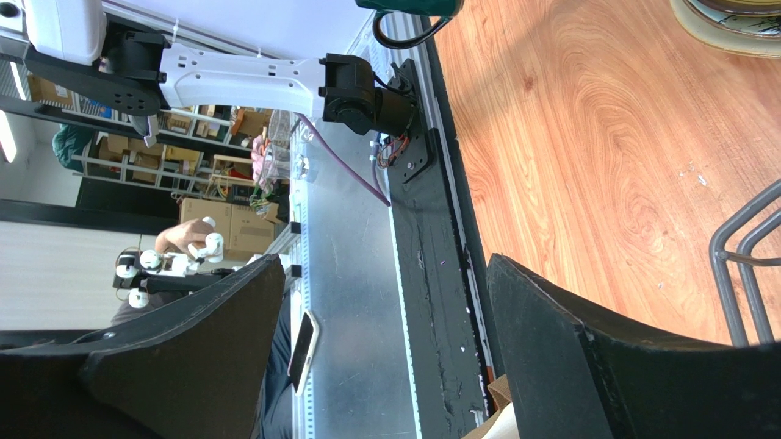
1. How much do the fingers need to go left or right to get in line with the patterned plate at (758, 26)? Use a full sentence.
The arm's lateral step to align the jaws with the patterned plate at (758, 26) is 220 mm to the right.
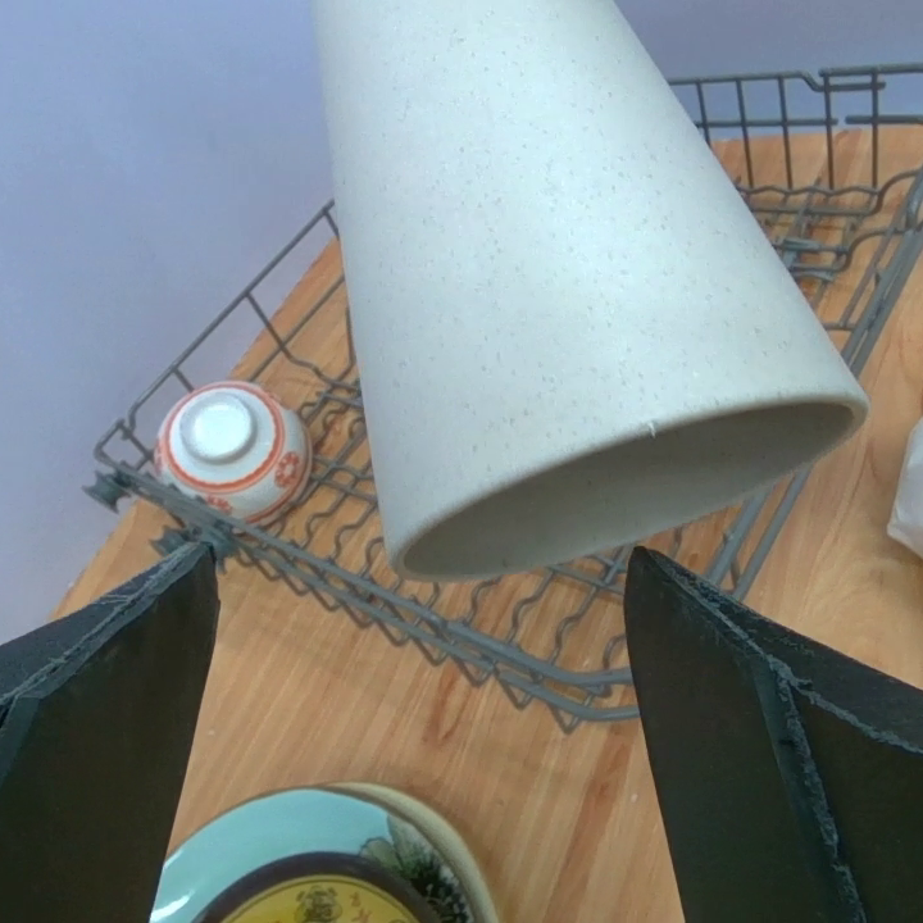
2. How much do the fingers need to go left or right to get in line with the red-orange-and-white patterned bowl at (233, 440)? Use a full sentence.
The arm's lateral step to align the jaws with the red-orange-and-white patterned bowl at (233, 440) is 129 mm to the left.
